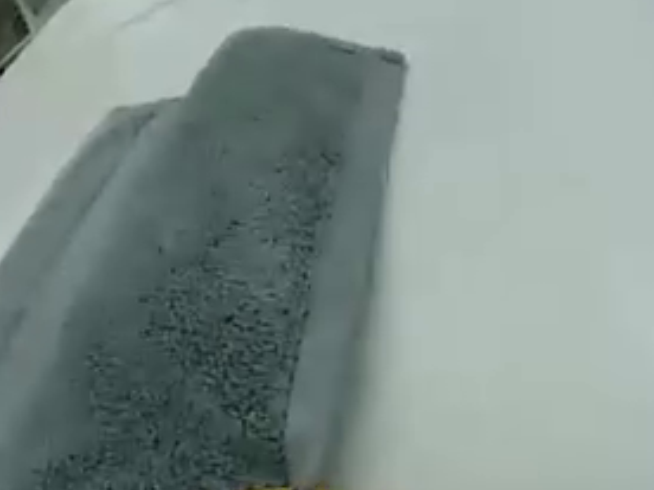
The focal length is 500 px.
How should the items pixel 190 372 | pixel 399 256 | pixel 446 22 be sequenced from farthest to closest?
pixel 446 22 → pixel 399 256 → pixel 190 372

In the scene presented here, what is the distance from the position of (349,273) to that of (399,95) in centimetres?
9.3

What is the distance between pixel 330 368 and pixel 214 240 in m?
0.055

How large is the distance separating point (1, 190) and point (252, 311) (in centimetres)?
37.6

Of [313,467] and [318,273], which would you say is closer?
[313,467]

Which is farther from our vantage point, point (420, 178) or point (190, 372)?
point (420, 178)

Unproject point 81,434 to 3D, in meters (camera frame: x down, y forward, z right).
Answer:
(0.056, 0.128, -0.072)

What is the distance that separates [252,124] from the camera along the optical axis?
7.14 inches

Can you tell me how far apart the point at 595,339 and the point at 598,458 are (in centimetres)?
3.1

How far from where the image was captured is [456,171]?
16.9cm

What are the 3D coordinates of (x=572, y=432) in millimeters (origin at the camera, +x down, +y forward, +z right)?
(45, 105, 60)

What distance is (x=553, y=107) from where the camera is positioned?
16.6cm

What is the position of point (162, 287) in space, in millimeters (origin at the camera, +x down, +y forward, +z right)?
(13, 148, -50)

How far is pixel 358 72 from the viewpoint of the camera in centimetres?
21.2

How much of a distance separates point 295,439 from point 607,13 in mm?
214

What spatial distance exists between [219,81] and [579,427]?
0.182 m

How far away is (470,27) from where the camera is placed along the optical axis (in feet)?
0.708

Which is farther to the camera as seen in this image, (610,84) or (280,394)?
(610,84)

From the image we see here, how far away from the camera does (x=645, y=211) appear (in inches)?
5.02

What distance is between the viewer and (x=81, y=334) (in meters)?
0.145

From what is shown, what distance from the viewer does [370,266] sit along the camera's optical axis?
0.524 ft

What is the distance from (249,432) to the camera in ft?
0.395

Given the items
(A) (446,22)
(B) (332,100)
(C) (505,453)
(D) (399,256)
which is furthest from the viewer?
(A) (446,22)
